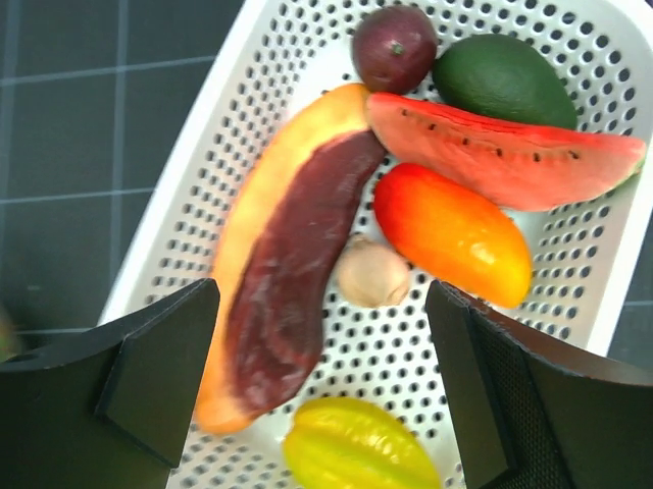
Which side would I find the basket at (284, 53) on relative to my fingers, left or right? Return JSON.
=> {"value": "left"}
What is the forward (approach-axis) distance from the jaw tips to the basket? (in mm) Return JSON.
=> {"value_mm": 192}
